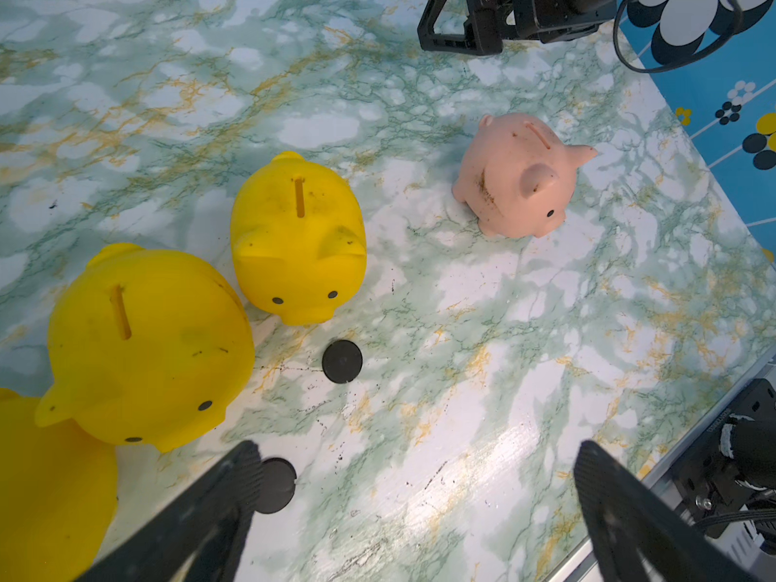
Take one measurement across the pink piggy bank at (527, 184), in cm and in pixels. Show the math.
True size ≈ 10.6 cm
Edges: (465, 154), (568, 204)
Size in pixels = √((568 - 465)² + (204 - 154)²) = 114 px
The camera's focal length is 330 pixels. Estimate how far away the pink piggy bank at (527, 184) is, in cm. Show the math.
Depth = focal length × true size / size in pixels = 330 × 10.6 / 114 = 30.7 cm
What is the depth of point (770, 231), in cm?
52.0
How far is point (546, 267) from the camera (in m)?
0.380
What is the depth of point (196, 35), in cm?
34.1
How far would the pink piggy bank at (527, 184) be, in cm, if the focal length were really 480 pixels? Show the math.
Depth = focal length × true size / size in pixels = 480 × 10.6 / 114 = 44.6 cm
